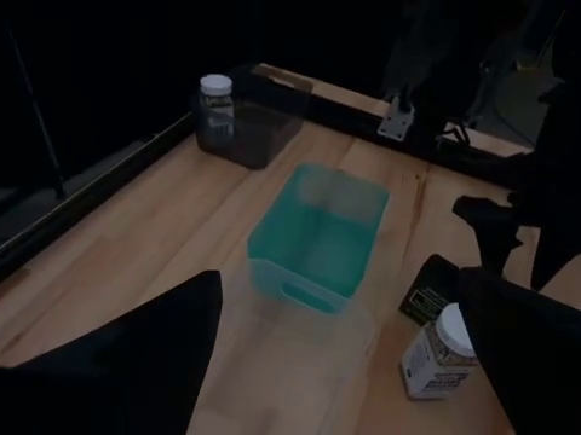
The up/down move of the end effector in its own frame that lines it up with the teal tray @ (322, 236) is 146 millimeters down.
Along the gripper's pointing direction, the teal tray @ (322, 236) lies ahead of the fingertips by 400 millimeters.
